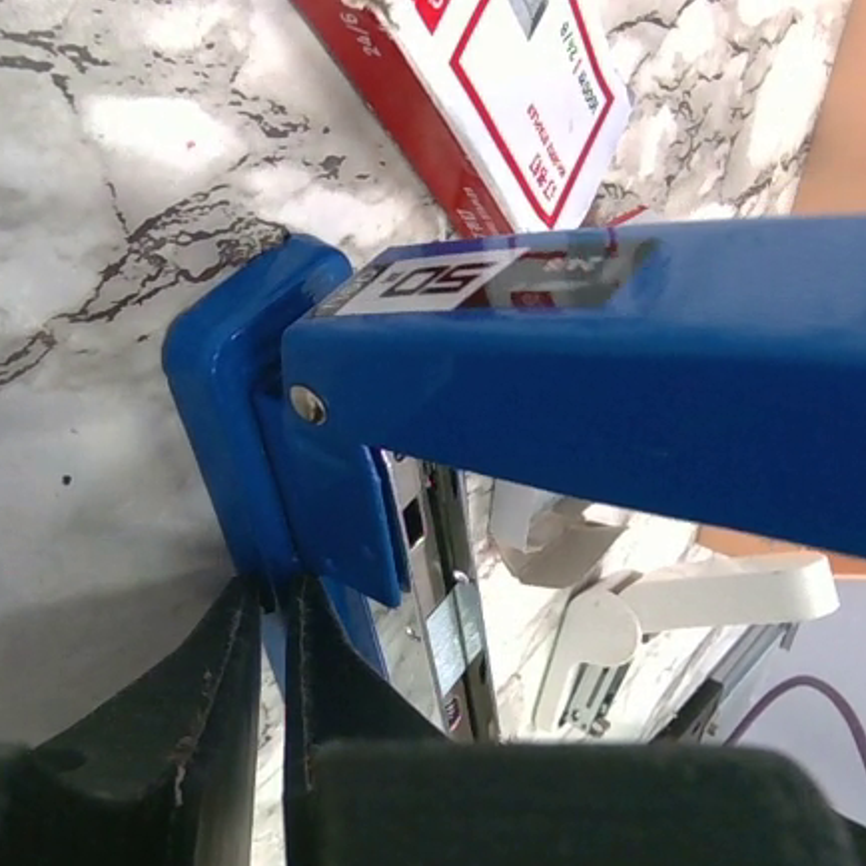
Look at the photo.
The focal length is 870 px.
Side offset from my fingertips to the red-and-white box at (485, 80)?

It's 1.3 inches right.

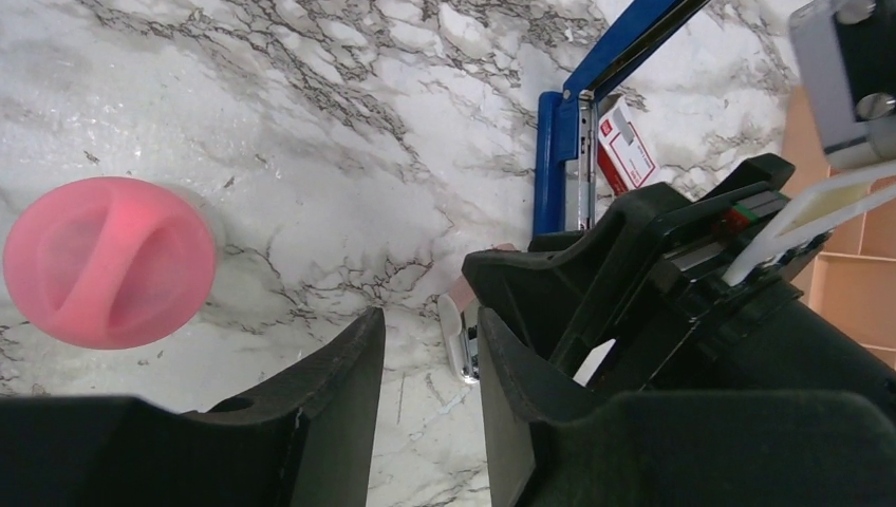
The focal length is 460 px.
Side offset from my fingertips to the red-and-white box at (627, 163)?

It's 5.3 inches right.

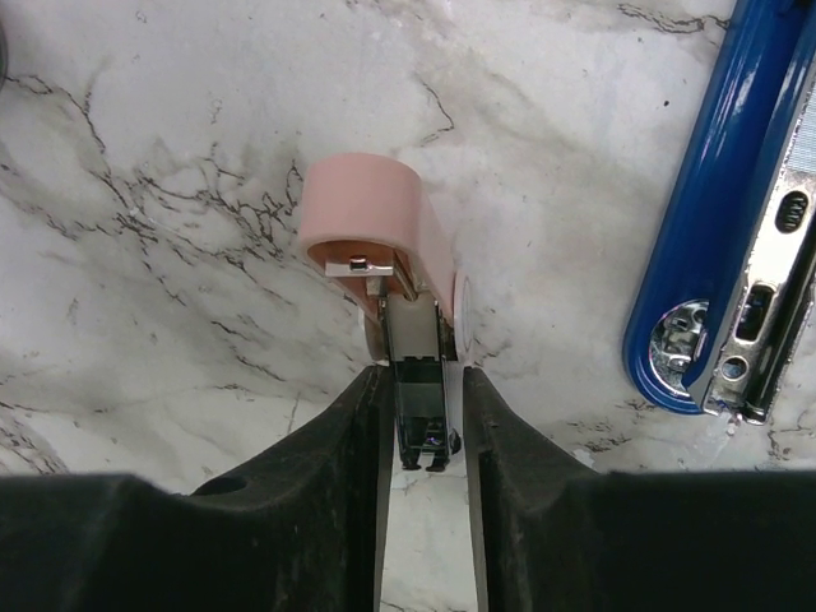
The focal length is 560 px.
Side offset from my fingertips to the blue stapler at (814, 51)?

It's 3.2 inches right.

